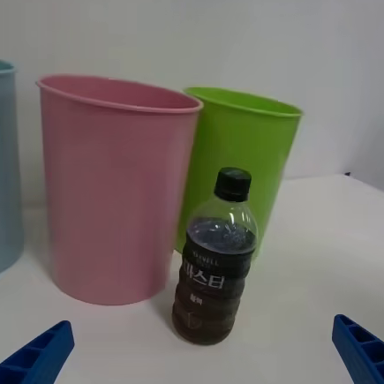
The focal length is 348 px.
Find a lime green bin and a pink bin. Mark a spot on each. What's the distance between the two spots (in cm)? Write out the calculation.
Lime green bin: pixel (245, 140), depth ≈ 41.3 cm
Pink bin: pixel (111, 185), depth ≈ 32.1 cm
Offset in the image plane ≈ 14.9 cm
Depth offset = 41.3 - 32.1 = 9.2 cm
Straight-line distance = √(offset in the image plane² + depth offset²) = √(14.9² + 9.2²) = 17.5 cm
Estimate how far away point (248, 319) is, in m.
0.41
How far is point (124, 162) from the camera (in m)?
0.31
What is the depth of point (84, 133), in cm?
29.6
